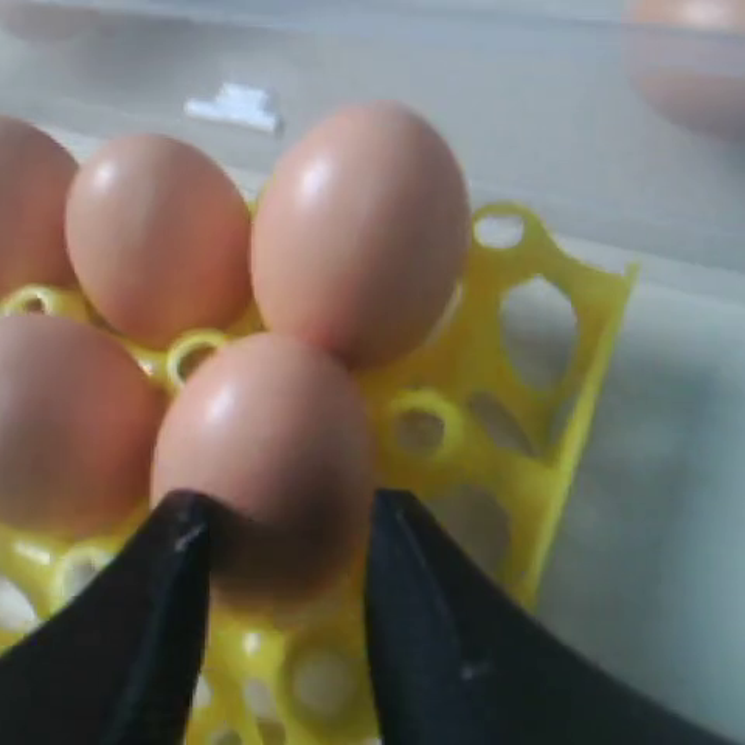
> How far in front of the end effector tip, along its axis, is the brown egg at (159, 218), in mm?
54
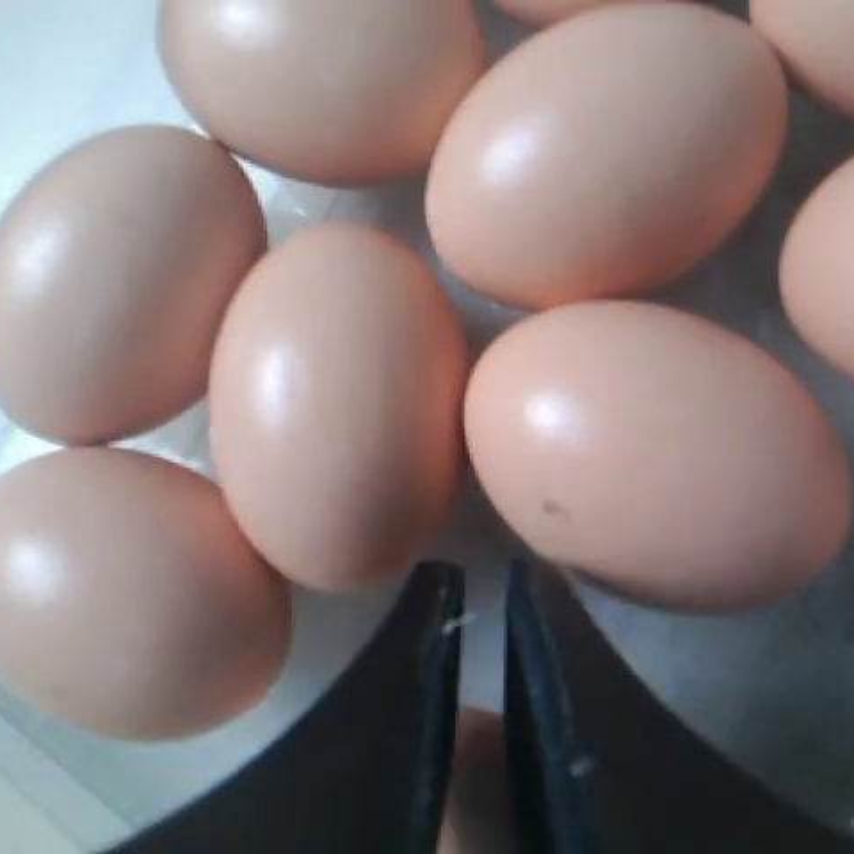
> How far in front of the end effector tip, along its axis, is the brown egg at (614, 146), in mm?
21
